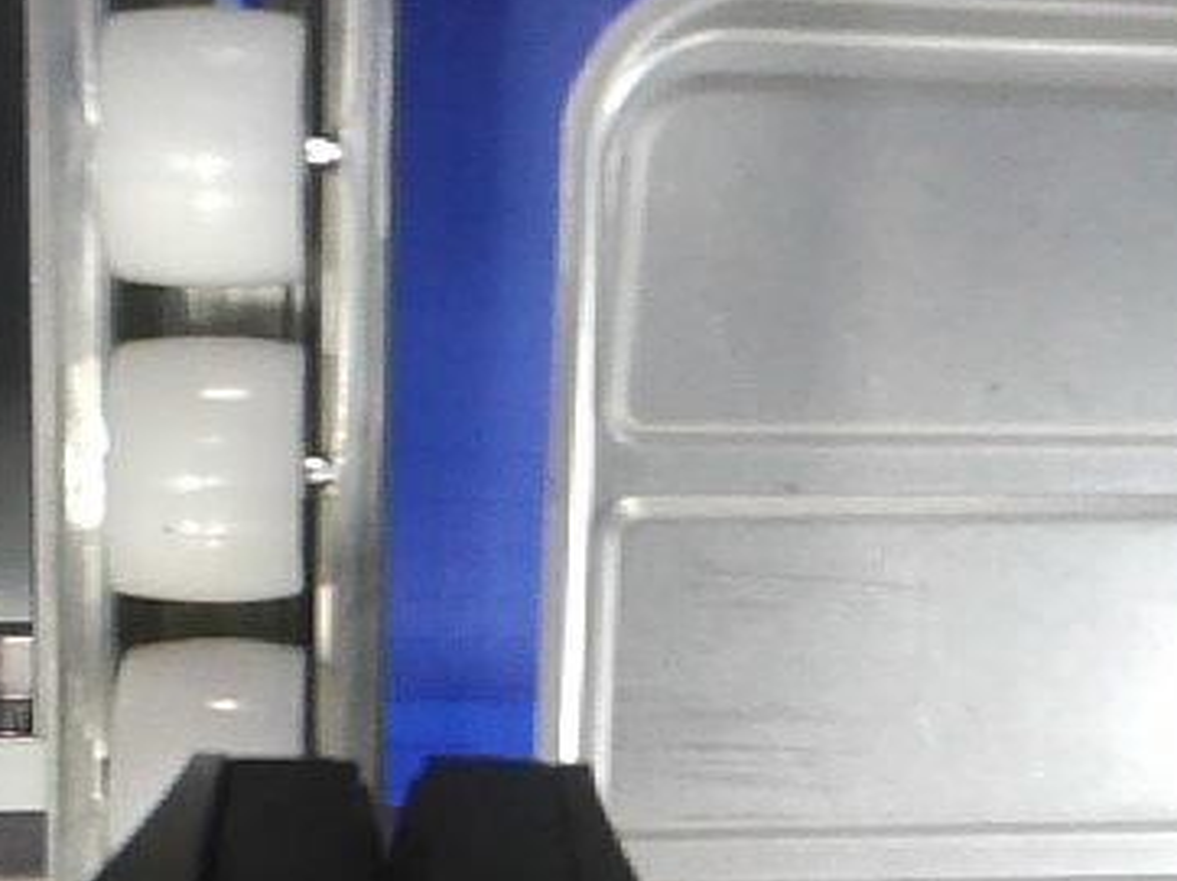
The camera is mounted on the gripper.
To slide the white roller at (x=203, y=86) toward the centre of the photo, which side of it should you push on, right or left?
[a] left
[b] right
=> [a] left
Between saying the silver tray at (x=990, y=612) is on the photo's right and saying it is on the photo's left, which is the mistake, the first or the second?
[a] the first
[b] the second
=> [b] the second
